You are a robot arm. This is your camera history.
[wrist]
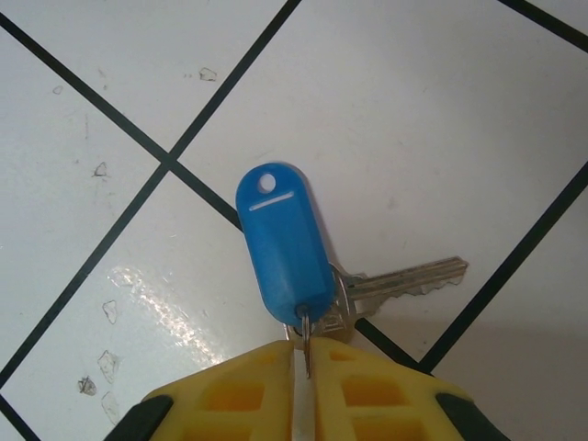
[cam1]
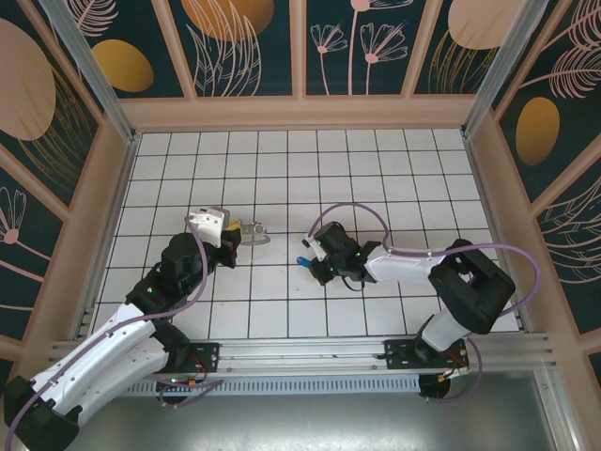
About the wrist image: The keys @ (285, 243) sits 10.1 centimetres from the camera.
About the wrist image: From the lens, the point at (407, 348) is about 10.1 centimetres away.
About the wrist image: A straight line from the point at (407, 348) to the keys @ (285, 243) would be 4.5 centimetres long.
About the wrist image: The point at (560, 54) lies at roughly 10.0 centimetres from the camera.
